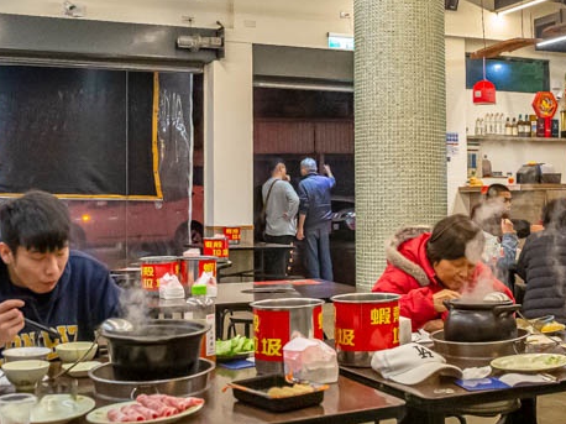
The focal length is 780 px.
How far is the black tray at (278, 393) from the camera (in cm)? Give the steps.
Opposite edges: (231, 391), (325, 391)
Real size ≈ 22.3 cm
Size in the image = 325 - 231 = 94 px
Depth = focal length * real size / size in the image = 780 * 22.3 / 94 = 185.0 cm
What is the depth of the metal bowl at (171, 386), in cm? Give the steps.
Opposite edges: (91, 384), (213, 375)
Real size ≈ 30.1 cm
Size in the image = sqrt((213 - 91)^2 + (384 - 375)^2) = 122 px
Depth = focal length * real size / size in the image = 780 * 30.1 / 122 = 192.4 cm
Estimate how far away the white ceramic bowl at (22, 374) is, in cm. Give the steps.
Opposite edges: (2, 370), (49, 370)
Real size ≈ 11.9 cm
Size in the image = 49 - 2 = 47 px
Depth = focal length * real size / size in the image = 780 * 11.9 / 47 = 197.5 cm
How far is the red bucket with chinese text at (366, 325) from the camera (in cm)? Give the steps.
Opposite edges: (366, 292), (366, 367)
Real size ≈ 22.6 cm
Size in the image = 367 - 292 = 75 px
Depth = focal length * real size / size in the image = 780 * 22.6 / 75 = 235.0 cm
